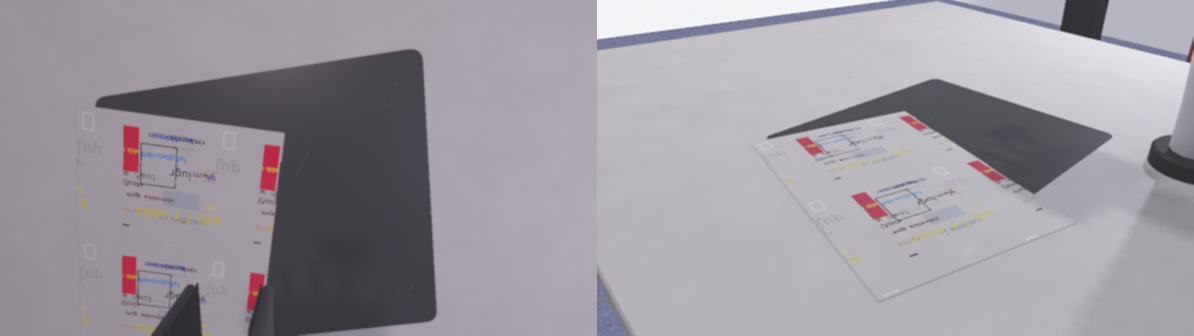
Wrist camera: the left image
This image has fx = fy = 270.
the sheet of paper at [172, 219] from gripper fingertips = 21.4 cm
